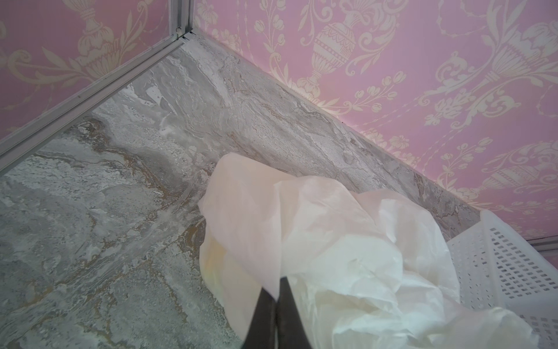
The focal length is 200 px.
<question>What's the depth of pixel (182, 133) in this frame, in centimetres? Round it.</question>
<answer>~30 cm.</answer>
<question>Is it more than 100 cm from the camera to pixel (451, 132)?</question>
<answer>No.</answer>
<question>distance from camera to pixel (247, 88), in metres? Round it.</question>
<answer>~0.41 m.</answer>
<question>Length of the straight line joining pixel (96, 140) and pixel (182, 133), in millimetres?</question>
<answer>~101 mm.</answer>
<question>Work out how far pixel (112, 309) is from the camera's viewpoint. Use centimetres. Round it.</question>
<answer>~19 cm.</answer>
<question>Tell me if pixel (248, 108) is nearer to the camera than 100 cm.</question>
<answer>Yes.</answer>
